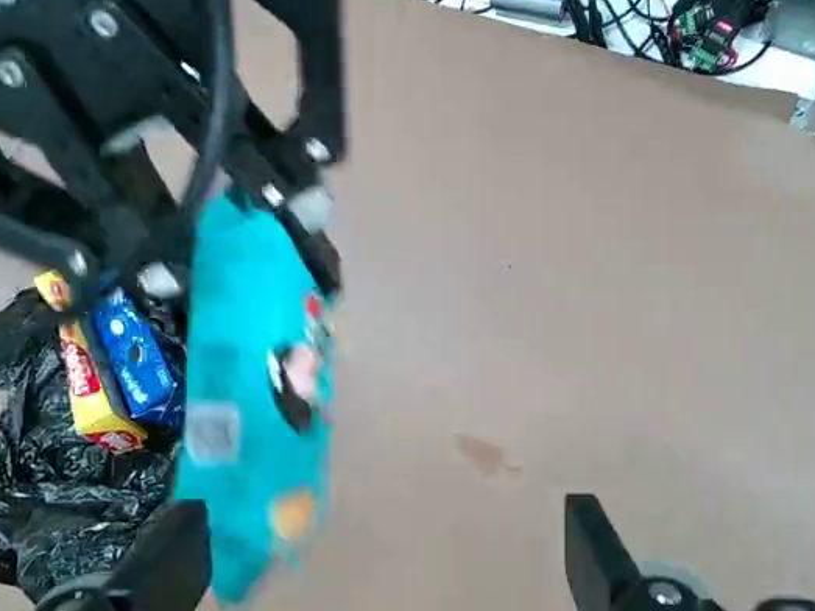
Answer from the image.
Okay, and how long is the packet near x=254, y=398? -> 11.0 centimetres
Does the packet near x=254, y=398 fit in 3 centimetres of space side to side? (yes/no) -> No
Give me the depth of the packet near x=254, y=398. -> 17.1 centimetres
